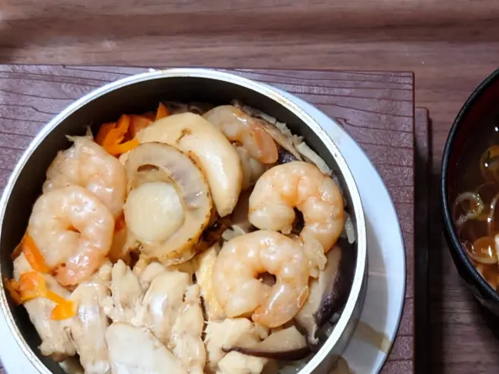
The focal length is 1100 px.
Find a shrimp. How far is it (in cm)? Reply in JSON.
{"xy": [303, 199], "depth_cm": 40.8}
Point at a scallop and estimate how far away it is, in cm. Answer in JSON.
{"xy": [166, 202], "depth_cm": 40.8}
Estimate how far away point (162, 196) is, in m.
0.41
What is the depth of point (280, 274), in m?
0.40
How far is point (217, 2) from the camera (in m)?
0.51
